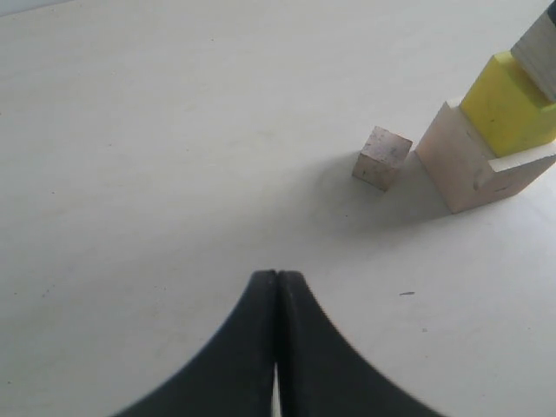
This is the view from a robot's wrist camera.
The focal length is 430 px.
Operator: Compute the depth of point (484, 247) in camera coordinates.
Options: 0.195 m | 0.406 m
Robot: 0.406 m
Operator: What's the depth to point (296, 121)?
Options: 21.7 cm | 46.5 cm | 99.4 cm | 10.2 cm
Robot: 46.5 cm
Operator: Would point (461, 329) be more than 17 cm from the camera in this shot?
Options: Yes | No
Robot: Yes
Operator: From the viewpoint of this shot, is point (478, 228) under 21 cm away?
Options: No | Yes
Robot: No
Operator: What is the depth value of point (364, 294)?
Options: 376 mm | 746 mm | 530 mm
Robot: 376 mm
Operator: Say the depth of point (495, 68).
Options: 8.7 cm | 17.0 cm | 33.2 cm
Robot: 33.2 cm
